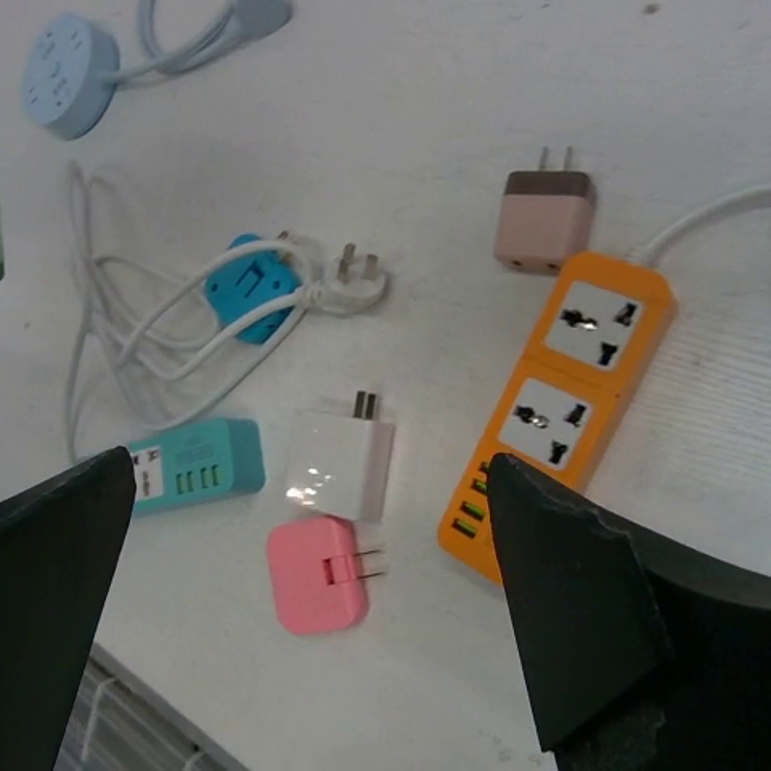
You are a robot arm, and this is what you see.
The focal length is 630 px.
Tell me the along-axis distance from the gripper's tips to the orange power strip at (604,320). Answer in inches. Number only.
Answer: 4.8
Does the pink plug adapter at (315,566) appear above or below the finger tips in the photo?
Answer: Below
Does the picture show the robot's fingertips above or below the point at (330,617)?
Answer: Above
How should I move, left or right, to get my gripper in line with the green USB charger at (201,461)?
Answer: left
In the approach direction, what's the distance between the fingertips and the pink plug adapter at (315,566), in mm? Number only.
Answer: 73
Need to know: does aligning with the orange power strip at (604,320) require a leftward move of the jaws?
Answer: No
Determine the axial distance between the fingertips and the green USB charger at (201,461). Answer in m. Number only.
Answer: 0.139
